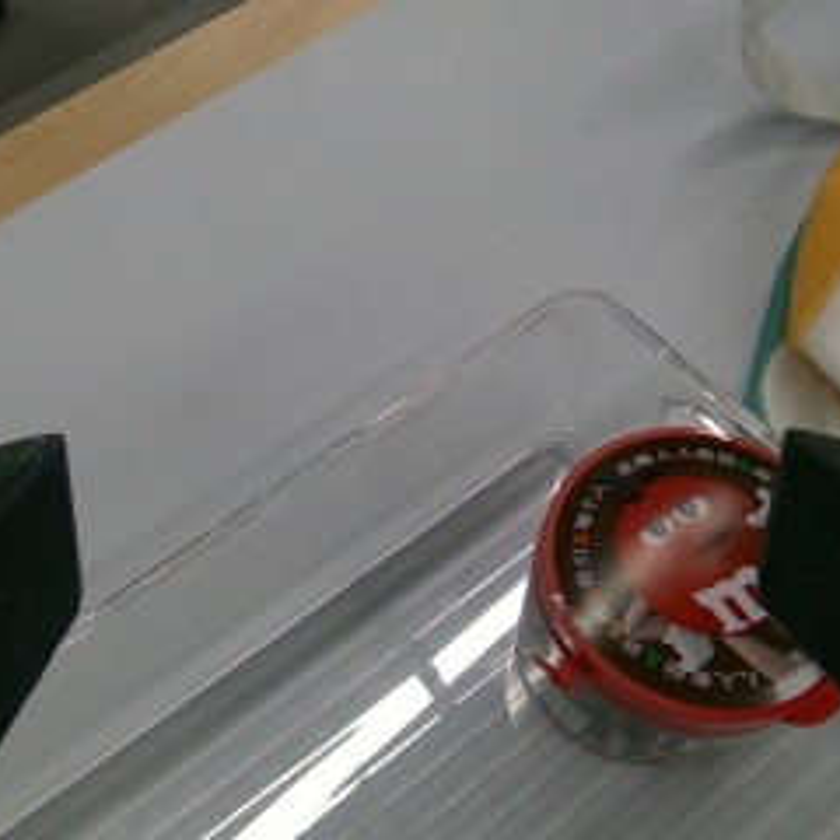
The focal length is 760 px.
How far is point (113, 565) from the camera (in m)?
0.264
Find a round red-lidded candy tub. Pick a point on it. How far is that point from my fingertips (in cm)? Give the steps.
Where the fingertips would meet: at (401, 470), depth ~ 11.4 cm
Round red-lidded candy tub: at (673, 589), depth ~ 15.4 cm
Ahead = object depth - fingertip depth = 15.4 - 11.4 = 4.0 cm
Right of the fingertips ~ 5.9 cm
Down from the fingertips ~ 2.7 cm
Total distance = sqrt(ahead**2 + right**2 + down**2) = sqrt(4.0**2 + 5.9**2 + 2.7**2) = 7.6 cm
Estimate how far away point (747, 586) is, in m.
0.152
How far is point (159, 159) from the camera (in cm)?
37.1
